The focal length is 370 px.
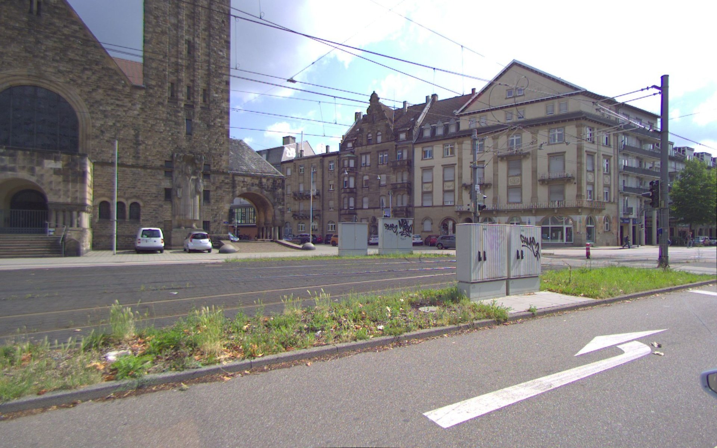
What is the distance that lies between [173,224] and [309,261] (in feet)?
71.3

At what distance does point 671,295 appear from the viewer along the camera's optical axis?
810 centimetres

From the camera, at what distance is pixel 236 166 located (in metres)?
35.0

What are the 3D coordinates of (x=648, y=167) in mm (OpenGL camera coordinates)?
(42594, 8377, -54544)

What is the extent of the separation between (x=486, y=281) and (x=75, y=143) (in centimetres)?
3417

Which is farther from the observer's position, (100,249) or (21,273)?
(100,249)

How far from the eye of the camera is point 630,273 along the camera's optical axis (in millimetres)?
9611

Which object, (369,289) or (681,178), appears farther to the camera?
(681,178)

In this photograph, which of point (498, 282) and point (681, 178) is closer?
point (498, 282)

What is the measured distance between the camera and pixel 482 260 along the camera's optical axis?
720 cm

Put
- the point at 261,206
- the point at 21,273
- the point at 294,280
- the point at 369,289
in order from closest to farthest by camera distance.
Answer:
the point at 369,289 < the point at 294,280 < the point at 21,273 < the point at 261,206

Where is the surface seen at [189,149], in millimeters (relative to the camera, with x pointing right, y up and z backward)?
(-15271, 6599, -32716)

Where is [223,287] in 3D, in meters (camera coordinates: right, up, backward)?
(-3.13, -1.32, -8.35)

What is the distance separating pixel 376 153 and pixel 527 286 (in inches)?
2204

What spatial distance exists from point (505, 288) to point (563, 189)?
4528 centimetres

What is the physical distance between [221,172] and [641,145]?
189 ft

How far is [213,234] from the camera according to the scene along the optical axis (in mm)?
33647

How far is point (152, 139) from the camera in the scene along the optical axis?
31303 mm

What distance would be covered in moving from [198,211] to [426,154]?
36.2 m

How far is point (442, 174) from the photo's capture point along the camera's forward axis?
183 ft

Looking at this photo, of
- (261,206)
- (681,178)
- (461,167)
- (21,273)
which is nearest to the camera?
(21,273)

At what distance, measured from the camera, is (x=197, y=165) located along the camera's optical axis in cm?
3304

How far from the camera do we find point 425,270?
12.4 m
